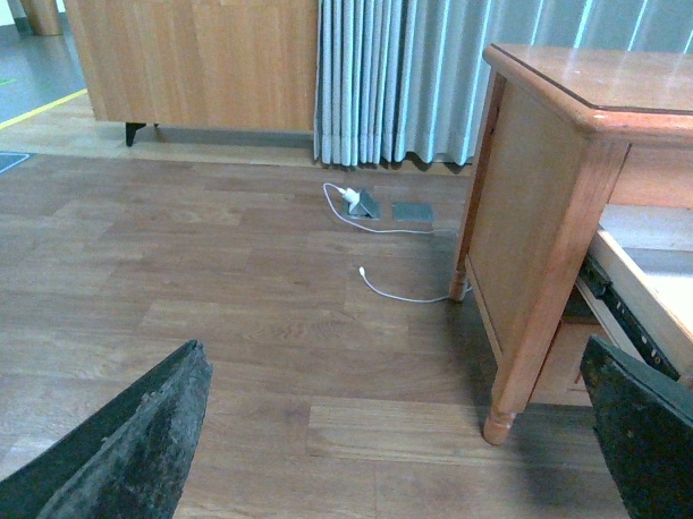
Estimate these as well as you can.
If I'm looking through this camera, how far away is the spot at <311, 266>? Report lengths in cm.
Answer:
approximately 111 cm
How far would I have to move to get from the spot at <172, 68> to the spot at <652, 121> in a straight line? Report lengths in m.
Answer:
approximately 1.59 m
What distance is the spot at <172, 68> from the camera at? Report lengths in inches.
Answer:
approximately 63 in
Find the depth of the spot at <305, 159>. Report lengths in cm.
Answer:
approximately 173 cm
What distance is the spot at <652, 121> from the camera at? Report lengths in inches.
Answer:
approximately 15 in
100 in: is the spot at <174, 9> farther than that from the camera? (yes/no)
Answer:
no
